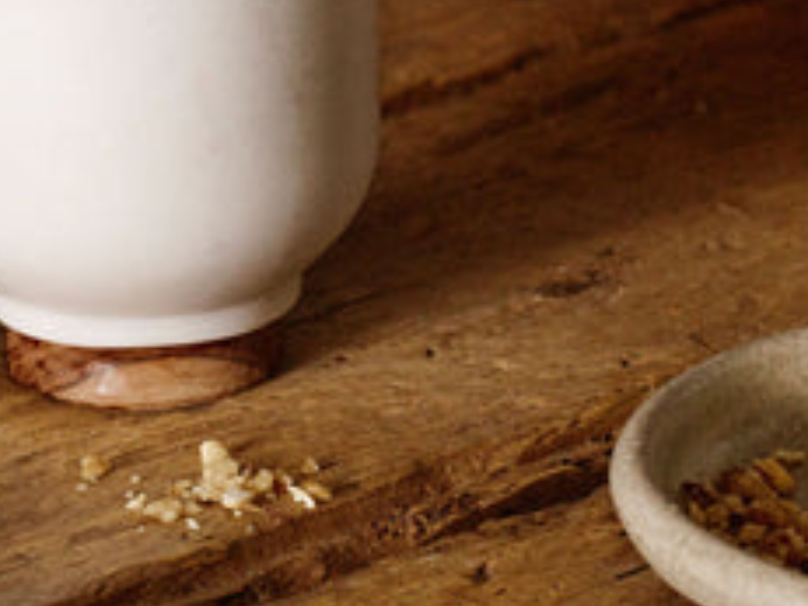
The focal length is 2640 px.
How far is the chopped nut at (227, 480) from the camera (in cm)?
79.0
